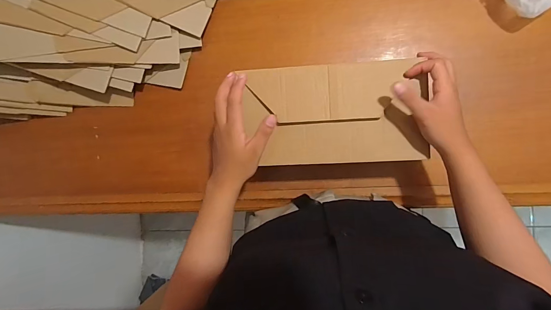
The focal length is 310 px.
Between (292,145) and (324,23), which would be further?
(324,23)

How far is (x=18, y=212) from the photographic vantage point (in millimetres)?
673

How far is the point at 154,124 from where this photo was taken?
1.918 feet

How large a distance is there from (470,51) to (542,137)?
0.185m

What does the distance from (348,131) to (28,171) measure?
0.666 m

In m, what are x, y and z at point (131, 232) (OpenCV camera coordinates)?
(-0.636, 0.343, 1.357)

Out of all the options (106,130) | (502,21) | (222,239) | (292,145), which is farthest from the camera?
(106,130)

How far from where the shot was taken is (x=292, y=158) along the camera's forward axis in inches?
17.64

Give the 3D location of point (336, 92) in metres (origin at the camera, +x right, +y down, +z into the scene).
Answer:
(0.084, -0.087, 0.428)

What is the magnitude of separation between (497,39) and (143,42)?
597 mm

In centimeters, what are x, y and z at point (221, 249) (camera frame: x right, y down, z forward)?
(-7.1, 12.3, 40.1)

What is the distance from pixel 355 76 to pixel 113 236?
1.234 m

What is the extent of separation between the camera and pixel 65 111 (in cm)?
59.8

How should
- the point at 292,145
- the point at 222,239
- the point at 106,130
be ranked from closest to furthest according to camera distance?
the point at 222,239 < the point at 292,145 < the point at 106,130

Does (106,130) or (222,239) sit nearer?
(222,239)

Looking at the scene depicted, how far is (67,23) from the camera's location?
1.687 feet

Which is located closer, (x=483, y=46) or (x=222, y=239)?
(x=222, y=239)

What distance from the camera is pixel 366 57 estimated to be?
532mm

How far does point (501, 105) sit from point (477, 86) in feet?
0.169

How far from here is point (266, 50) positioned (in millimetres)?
558

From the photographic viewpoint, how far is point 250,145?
397 millimetres

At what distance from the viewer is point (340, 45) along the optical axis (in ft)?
1.772

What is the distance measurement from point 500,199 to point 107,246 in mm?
1338
